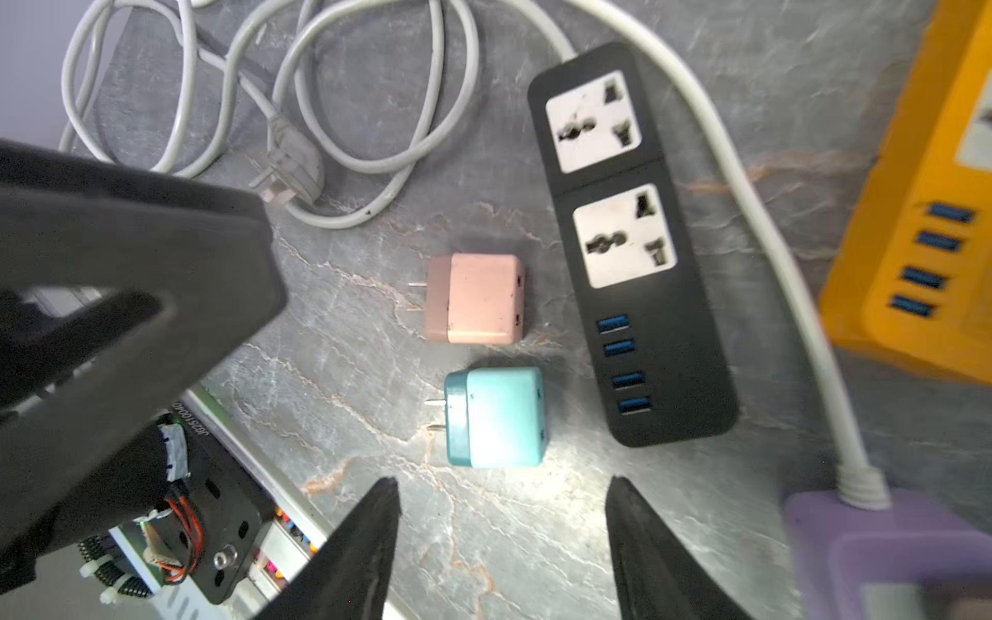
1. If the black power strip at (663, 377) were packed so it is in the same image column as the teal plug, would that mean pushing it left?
yes
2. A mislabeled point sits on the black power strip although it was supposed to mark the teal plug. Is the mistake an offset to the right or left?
right
